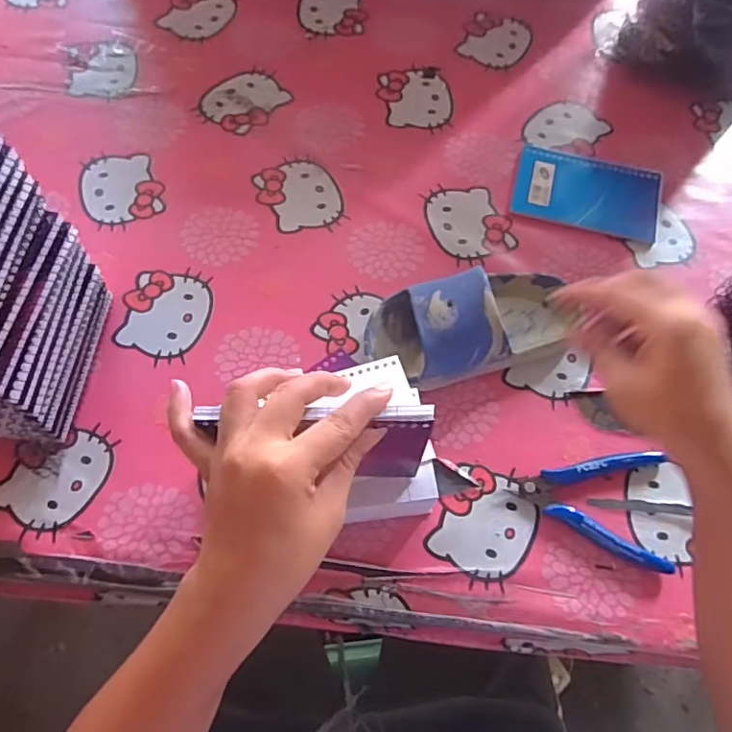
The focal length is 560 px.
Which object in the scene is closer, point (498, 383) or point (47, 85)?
point (498, 383)

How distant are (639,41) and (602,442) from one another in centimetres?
42.3

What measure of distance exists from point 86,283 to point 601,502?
0.42 metres

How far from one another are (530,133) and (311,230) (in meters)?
0.24

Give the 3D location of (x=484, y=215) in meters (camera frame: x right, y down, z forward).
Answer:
(0.107, -0.136, 0.529)

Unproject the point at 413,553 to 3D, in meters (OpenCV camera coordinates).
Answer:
(0.034, 0.134, 0.395)

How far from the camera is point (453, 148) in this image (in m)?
0.56

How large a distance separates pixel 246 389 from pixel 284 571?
95 mm

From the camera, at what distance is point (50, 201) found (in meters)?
0.52

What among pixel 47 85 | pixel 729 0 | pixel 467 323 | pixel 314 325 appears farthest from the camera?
pixel 47 85

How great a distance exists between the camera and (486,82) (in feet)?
1.99

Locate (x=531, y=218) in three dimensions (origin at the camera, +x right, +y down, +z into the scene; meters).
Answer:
(0.151, -0.134, 0.531)

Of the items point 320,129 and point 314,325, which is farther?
point 320,129

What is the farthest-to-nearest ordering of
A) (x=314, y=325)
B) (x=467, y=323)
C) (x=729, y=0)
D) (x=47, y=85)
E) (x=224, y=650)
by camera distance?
(x=47, y=85) > (x=729, y=0) > (x=314, y=325) > (x=467, y=323) > (x=224, y=650)

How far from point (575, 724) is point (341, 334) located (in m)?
1.18

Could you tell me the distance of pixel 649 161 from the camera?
1.864 feet

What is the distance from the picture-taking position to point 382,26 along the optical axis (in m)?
0.63

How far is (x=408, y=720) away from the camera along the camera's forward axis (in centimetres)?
44.4

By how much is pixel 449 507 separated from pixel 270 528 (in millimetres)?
191

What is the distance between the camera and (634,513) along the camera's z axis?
41.8 cm

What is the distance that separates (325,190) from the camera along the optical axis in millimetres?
536

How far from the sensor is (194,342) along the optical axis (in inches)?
18.19

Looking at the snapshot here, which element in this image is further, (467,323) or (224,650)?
(467,323)
